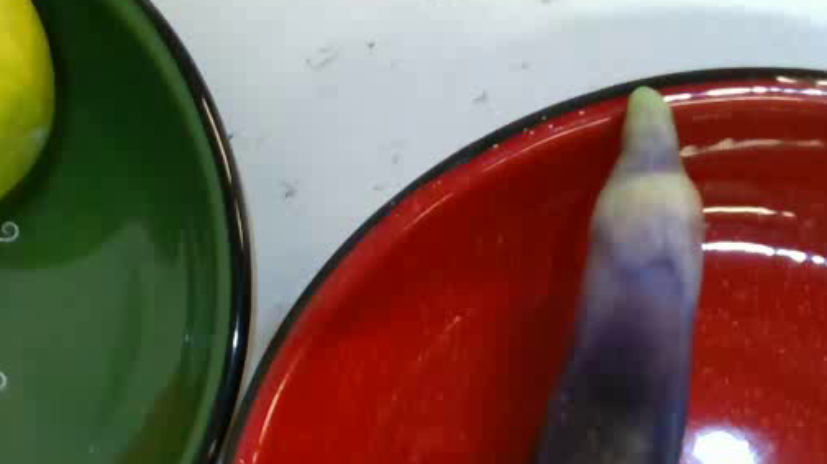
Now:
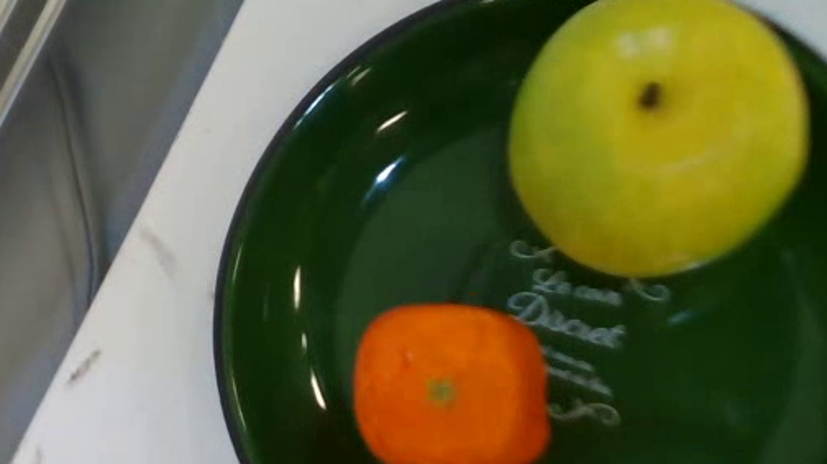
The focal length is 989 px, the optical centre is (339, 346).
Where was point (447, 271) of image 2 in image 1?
out of view
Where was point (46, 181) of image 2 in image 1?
out of view
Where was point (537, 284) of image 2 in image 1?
out of view
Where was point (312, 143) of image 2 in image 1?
out of view
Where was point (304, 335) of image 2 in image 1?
out of view
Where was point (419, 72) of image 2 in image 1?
out of view
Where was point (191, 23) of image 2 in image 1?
out of view
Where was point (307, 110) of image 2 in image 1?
out of view
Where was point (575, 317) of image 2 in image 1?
out of view
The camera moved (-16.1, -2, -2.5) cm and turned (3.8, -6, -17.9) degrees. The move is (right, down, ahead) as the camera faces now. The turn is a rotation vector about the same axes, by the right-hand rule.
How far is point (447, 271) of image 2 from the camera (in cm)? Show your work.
Match in image 1: out of view, so can't triangulate
Depth ≈ 35.2 cm
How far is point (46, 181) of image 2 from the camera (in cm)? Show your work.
Match in image 1: out of view, so can't triangulate
Depth ≈ 63.3 cm
